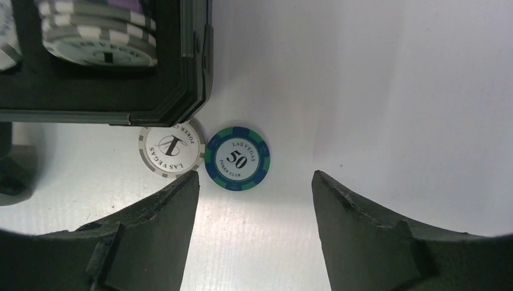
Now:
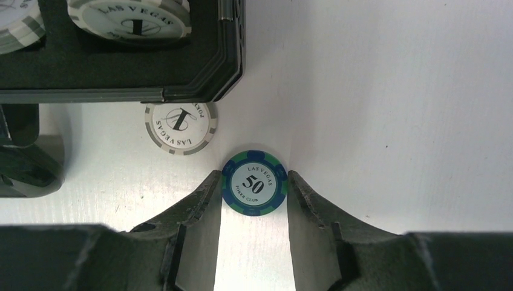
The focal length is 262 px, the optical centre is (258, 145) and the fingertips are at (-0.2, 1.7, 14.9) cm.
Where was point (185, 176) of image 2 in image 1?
[155, 187]
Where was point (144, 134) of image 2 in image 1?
[117, 147]
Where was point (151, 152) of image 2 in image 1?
[123, 165]
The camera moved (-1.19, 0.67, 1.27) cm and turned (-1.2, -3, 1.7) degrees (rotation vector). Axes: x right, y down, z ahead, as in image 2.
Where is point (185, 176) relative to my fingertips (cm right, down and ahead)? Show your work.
In image 1: (155, 187)
Lens distortion: small
Corrected for the turn = (155, 187) rotated by (1.2, 3, -1.7) degrees = (172, 183)
Parallax in x = 172 - 185 = -13 px
Pixels from centre = 172 - 258 = -86 px
Depth = (focal length * move right - pixels from centre * move ahead) / parallax = (262 * (-1.19) - (-86) * 1.27) / (-13) = (-311.78 - (-109.22)) / (-13) = -202.56 / (-13) = 15.6 cm
Right of the camera = (x - centre x) * depth / focal length = (185 - 258) * 15.6 / 262 = -4.3 cm
Down from the camera = (y - centre y) * depth / focal length = (176 - 145) * 15.6 / 262 = 1.8 cm
Offset = (right, down, depth) - fingertips = (-4.3, 1.8, 15.6) - (-0.2, 1.7, 14.9) = (-4.1, 0.1, 0.7) cm
Between the fingers? maybe
